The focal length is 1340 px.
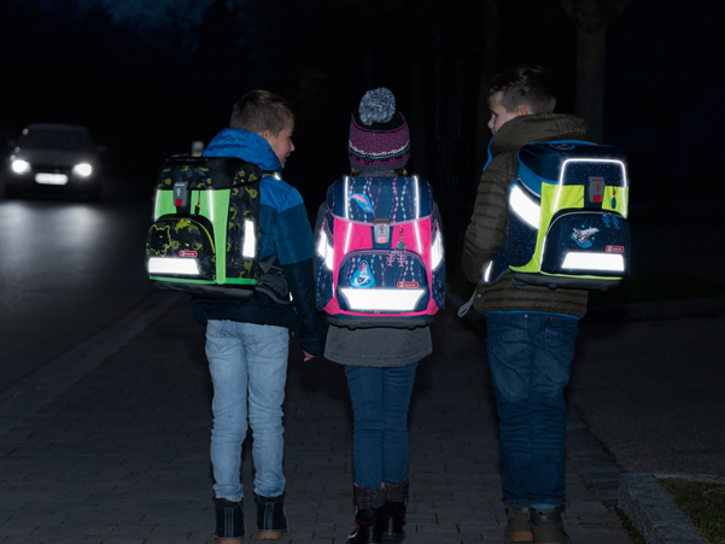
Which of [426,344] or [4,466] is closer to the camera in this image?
[426,344]

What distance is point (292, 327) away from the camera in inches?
198

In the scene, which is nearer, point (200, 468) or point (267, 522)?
point (267, 522)

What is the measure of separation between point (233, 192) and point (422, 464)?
7.38 ft

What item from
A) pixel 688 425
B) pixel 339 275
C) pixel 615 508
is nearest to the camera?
pixel 339 275

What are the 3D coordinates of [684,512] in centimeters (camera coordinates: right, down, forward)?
(126, 94, 531)

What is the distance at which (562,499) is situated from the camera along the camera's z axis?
5030 mm

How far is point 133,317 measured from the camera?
12.6 metres

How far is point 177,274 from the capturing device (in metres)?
4.88

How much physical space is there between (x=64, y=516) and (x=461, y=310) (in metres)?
1.87

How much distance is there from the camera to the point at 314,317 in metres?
4.95

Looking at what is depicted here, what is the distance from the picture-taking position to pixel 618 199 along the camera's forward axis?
4.86 meters

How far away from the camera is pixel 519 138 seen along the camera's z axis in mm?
4892

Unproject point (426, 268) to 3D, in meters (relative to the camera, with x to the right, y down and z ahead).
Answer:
(0.23, -0.01, 4.80)

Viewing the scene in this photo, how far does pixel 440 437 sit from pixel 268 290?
101 inches

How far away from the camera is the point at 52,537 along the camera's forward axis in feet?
17.0

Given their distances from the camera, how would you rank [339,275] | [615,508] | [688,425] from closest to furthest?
[339,275] < [615,508] < [688,425]

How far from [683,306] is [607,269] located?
824cm

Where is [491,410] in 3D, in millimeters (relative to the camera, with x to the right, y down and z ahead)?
(766, 824, 7998)

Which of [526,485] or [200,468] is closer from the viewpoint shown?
[526,485]

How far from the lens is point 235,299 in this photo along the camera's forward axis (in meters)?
4.94

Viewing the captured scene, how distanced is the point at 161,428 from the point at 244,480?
4.55 ft

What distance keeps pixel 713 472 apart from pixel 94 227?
17688 mm
